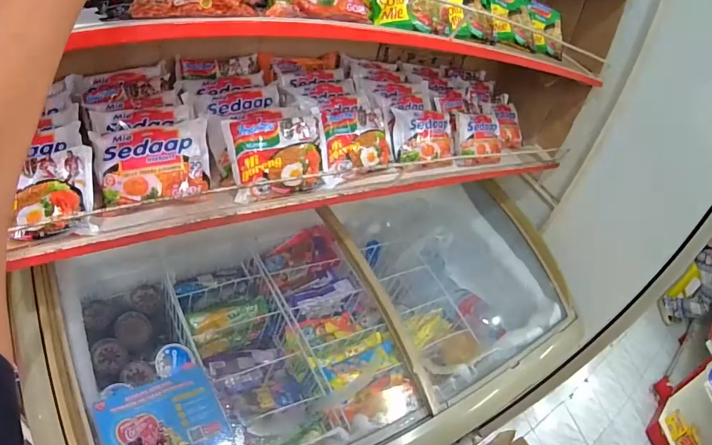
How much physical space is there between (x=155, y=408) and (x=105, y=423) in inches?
2.93

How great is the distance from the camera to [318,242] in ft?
3.44

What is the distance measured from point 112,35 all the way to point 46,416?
0.55 meters

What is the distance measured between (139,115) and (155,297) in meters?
0.50

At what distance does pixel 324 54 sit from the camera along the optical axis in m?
0.78

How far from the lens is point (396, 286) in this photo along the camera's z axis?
117.5cm

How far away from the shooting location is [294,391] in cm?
83.3

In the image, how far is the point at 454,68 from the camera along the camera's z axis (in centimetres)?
100.4

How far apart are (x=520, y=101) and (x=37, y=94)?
1.07 m

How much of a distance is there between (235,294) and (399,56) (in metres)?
0.65

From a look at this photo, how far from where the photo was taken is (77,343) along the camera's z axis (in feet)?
1.87

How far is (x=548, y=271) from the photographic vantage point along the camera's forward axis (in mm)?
1051

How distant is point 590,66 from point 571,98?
0.334ft

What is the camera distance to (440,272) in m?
1.15

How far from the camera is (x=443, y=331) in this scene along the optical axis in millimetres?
1033

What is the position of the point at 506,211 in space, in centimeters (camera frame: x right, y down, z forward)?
(40.8, -3.5, 112.2)

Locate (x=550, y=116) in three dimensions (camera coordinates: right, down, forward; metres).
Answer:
(0.522, -0.275, 1.038)

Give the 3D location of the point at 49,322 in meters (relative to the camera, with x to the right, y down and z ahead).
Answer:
(-0.417, 0.135, 0.482)
